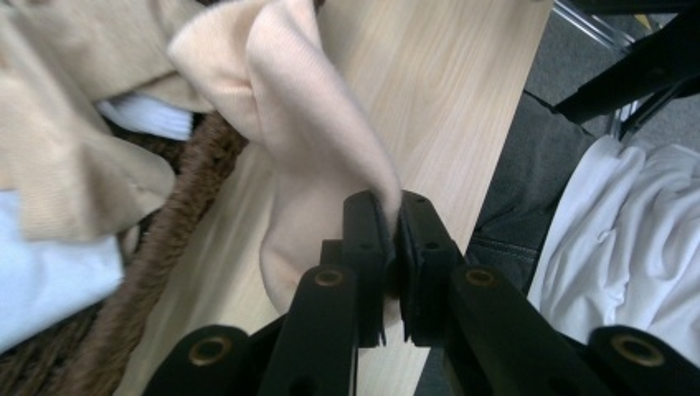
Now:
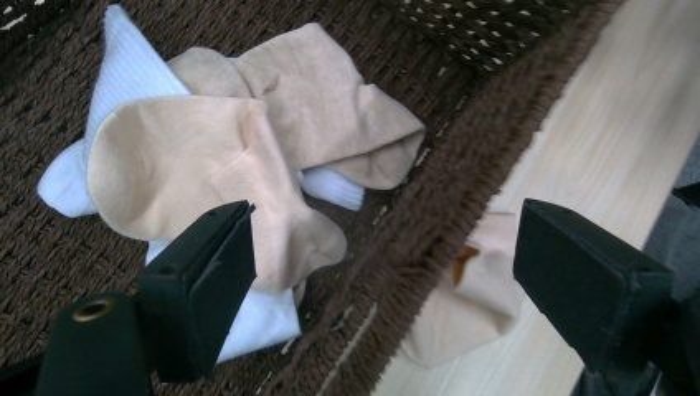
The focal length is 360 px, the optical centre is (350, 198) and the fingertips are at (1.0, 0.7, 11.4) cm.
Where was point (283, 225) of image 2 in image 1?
[73, 158]
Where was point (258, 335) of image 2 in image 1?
[73, 293]
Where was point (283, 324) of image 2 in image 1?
[103, 275]
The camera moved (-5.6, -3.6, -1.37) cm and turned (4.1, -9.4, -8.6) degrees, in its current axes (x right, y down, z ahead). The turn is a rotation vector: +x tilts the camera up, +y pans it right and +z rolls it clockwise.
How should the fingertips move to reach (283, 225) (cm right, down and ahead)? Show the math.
Match in image 1: (73, 158)
Lens distortion: small
Without the rotation = (73, 158) rotated by (-4.1, 9.4, 8.6) degrees = (165, 154)
Parallax in x = 165 - 283 = -118 px
Pixels from centre = 165 - 350 = -185 px
Depth = (focal length * move right - pixels from centre * move ahead) / parallax = (360 * (-5.6) - (-185) * (-1.37)) / (-118) = (-2016 - 253.45) / (-118) = -2269.45 / (-118) = 19.2 cm
Right of the camera = (x - centre x) * depth / focal length = (283 - 350) * 19.2 / 360 = -3.6 cm
Down from the camera = (y - centre y) * depth / focal length = (225 - 198) * 19.2 / 360 = 1.4 cm
Offset = (right, down, depth) - fingertips = (-3.6, 1.4, 19.2) - (1.0, 0.7, 11.4) = (-4.6, 0.7, 7.8) cm
Between the fingers? no
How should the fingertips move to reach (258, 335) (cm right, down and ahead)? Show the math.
Match in image 1: (73, 293)
Lens distortion: small
Without the rotation = (73, 293) rotated by (-4.1, 9.4, 8.6) degrees = (142, 275)
Parallax in x = 142 - 258 = -116 px
Pixels from centre = 142 - 350 = -208 px
Depth = (focal length * move right - pixels from centre * move ahead) / parallax = (360 * (-5.6) - (-208) * (-1.37)) / (-116) = (-2016 - 284.96) / (-116) = -2300.96 / (-116) = 19.8 cm
Right of the camera = (x - centre x) * depth / focal length = (258 - 350) * 19.8 / 360 = -5.1 cm
Down from the camera = (y - centre y) * depth / focal length = (335 - 198) * 19.8 / 360 = 7.5 cm
Offset = (right, down, depth) - fingertips = (-5.1, 7.5, 19.8) - (1.0, 0.7, 11.4) = (-6.1, 6.8, 8.4) cm
Between the fingers? no
